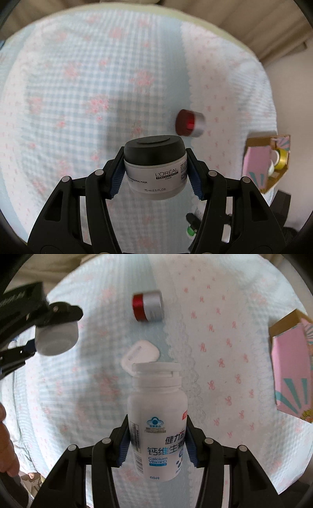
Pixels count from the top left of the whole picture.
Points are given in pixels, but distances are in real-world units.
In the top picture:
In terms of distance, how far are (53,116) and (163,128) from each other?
0.693 feet

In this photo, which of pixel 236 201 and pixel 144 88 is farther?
pixel 144 88

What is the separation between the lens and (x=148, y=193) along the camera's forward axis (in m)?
0.082

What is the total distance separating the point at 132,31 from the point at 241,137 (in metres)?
0.394

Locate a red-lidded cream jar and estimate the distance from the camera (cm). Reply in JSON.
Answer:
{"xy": [190, 125], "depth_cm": 19.9}

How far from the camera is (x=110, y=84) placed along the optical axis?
201mm

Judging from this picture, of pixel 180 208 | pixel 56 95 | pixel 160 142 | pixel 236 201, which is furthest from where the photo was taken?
pixel 180 208

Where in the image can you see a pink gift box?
(263,164)

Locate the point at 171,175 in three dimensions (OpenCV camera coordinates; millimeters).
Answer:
(11, 40, 81)

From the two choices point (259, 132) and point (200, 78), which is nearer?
point (200, 78)

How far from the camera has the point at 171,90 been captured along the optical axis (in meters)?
0.232

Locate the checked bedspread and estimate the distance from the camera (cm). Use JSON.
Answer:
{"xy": [82, 82], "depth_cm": 18.7}

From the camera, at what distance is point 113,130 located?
0.193 m

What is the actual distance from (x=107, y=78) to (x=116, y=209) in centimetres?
24.8

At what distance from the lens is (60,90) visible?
17.2 cm

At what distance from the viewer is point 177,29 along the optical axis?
0.857 ft

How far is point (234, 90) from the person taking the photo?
0.285 meters

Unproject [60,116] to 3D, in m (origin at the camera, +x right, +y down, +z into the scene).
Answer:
(-0.174, -0.008, 0.168)

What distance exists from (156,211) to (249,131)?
1.100 ft

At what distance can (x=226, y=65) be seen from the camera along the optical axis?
0.292 m
